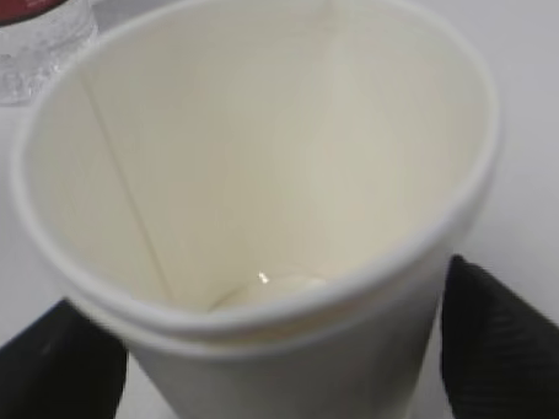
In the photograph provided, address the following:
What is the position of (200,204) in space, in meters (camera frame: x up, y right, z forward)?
(0.001, -0.018, 0.137)

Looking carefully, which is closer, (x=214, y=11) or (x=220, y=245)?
(x=214, y=11)

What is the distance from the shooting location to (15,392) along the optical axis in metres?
0.078

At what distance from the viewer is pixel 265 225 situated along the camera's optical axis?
15.2cm

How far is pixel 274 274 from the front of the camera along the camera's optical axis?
16.4 cm

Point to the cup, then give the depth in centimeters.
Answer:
[263, 189], 14.4 centimeters

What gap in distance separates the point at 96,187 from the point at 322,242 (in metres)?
0.066

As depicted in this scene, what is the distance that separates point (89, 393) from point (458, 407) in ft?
0.215

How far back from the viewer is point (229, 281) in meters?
0.159

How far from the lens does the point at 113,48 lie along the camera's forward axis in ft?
0.340

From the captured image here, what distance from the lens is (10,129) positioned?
237mm

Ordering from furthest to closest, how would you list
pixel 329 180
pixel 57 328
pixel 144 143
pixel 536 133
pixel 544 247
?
pixel 536 133, pixel 544 247, pixel 329 180, pixel 144 143, pixel 57 328

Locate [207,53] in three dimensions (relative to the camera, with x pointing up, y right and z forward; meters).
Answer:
(0.030, -0.014, 0.116)

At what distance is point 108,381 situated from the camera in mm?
110

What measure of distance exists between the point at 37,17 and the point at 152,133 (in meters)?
0.148

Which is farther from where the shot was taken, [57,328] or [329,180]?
[329,180]

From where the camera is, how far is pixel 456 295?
0.363 ft
